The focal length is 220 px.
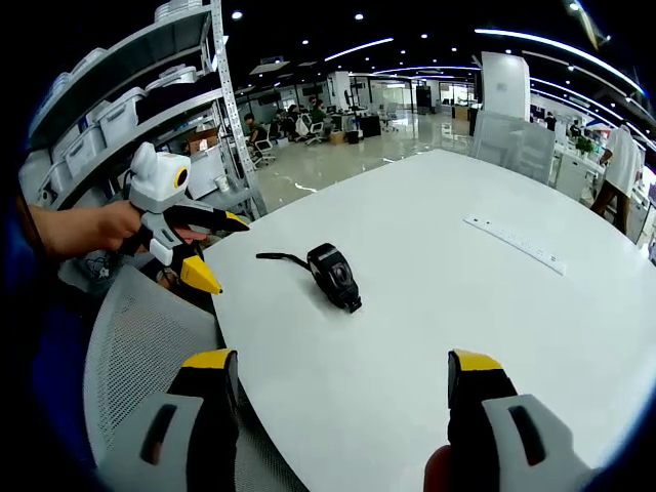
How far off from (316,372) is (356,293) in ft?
0.445

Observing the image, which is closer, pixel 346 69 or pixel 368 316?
pixel 368 316

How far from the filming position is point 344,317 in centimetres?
32.8

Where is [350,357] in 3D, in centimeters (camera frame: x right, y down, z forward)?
(1.8, 14.5, 27.4)

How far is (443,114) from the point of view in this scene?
483.8cm

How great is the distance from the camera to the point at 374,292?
355mm

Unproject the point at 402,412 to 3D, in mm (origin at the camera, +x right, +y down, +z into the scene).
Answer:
(79, 193, 200)

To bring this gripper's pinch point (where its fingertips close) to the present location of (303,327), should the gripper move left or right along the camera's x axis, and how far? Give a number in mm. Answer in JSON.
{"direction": "left", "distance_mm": 56}

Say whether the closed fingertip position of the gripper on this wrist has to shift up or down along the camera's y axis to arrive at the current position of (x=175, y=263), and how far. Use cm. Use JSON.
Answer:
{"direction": "up", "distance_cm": 5.0}

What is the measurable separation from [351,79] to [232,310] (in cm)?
664.3

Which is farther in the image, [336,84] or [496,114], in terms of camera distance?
[336,84]

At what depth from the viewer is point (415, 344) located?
0.269m

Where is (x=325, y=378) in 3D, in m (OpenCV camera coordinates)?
(-0.015, 0.169, 0.255)

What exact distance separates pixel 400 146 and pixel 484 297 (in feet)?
13.743

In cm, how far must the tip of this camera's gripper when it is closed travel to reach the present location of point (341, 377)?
16.4

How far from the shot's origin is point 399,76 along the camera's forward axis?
15.585 ft

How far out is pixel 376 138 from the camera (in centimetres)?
443.6

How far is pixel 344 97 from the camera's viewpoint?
4.841m

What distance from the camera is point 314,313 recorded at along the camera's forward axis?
0.344m

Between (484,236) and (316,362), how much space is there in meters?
0.430

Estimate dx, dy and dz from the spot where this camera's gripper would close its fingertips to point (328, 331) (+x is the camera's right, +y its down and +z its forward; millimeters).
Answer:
(-16, 58, 187)

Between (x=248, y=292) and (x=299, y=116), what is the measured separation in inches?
214.42

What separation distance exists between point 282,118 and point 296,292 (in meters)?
5.938

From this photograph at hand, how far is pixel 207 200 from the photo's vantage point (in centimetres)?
105.5

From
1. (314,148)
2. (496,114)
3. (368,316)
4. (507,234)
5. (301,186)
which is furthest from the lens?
(314,148)

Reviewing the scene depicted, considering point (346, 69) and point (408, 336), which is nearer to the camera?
point (408, 336)

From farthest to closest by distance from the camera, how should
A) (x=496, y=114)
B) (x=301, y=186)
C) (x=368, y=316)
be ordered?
1. (x=301, y=186)
2. (x=496, y=114)
3. (x=368, y=316)
